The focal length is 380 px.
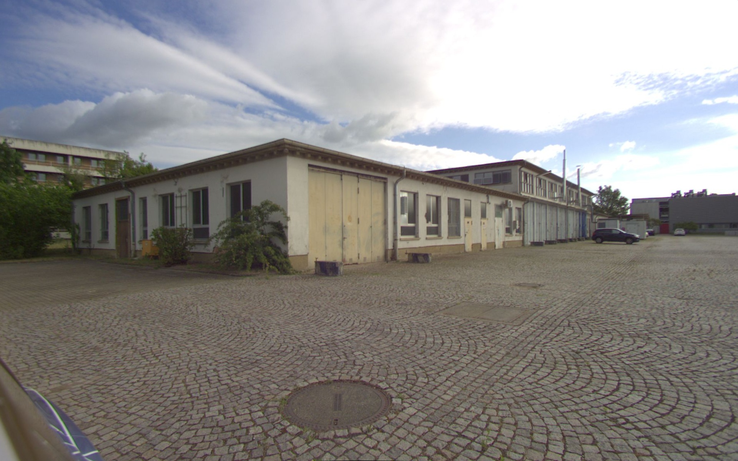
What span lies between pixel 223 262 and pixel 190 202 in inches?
235

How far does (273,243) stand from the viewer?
43.2ft

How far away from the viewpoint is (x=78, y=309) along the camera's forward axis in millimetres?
7371

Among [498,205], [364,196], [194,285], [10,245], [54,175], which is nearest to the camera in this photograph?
[194,285]

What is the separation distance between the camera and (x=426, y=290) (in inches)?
355

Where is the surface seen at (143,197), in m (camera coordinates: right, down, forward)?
(-11.35, -1.60, 19.77)

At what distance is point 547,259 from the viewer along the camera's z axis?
63.4 ft

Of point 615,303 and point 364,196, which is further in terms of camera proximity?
point 364,196

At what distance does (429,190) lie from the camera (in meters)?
20.3

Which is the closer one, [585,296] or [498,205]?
[585,296]

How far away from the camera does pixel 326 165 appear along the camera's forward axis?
14202 mm

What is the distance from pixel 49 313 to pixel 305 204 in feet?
25.2

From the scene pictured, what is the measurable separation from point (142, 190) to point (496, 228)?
22.6m

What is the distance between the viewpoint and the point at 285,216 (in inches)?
464

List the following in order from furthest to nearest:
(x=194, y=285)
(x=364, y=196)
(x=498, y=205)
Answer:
(x=498, y=205), (x=364, y=196), (x=194, y=285)

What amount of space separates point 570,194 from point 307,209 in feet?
160

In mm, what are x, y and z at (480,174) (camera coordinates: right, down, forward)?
(10855, -4966, 35515)

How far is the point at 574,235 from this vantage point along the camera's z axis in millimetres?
53058

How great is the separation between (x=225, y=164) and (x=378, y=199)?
6.51 meters

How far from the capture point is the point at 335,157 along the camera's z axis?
45.9ft

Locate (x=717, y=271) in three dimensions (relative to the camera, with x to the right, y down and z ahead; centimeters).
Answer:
(1229, 141, 1332)

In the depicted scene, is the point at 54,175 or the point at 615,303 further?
the point at 54,175

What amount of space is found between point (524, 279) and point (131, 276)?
12.7 metres
